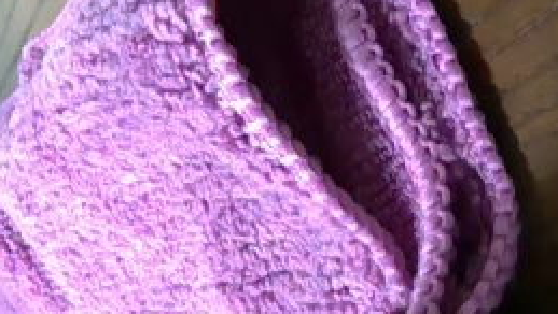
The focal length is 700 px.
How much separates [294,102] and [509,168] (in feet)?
0.122

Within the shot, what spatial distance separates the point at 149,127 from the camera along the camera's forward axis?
0.408ft

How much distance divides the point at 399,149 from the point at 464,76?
0.045 ft

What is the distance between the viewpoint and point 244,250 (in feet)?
0.399

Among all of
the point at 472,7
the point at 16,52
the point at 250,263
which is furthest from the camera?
the point at 16,52

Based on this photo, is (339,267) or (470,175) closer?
(470,175)

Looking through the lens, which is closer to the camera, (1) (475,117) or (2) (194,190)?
(1) (475,117)

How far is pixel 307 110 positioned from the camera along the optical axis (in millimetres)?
104

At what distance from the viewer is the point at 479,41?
79 millimetres

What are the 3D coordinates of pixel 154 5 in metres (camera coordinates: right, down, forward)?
(-0.017, -0.022, 0.104)

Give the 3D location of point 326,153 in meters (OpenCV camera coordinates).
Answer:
(0.007, -0.001, 0.103)

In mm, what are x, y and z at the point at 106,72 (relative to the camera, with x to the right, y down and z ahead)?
(-28, -14, 123)

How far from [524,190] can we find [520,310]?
16 millimetres

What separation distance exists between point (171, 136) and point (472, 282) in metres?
0.059

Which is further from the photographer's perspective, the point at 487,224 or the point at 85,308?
the point at 85,308

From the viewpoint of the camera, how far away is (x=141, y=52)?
0.369 feet

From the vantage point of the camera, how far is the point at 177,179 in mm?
128

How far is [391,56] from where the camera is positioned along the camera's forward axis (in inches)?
3.47

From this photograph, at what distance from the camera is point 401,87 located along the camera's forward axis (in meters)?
0.087

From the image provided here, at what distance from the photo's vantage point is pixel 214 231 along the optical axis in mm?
127

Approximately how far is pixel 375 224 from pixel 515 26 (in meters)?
0.035

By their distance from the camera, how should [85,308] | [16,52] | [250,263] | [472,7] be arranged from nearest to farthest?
[472,7]
[250,263]
[85,308]
[16,52]

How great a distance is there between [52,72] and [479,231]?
0.092 m
